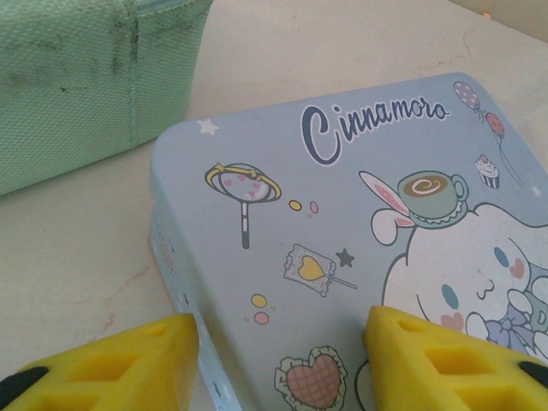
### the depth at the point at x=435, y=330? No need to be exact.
8 cm

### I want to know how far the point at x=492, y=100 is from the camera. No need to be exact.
17 cm

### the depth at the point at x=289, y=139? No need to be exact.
11 cm

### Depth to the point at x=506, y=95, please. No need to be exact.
34 cm

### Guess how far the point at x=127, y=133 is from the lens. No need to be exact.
15 cm

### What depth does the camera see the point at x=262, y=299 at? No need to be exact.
9 cm

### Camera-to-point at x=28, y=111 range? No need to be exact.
11 cm

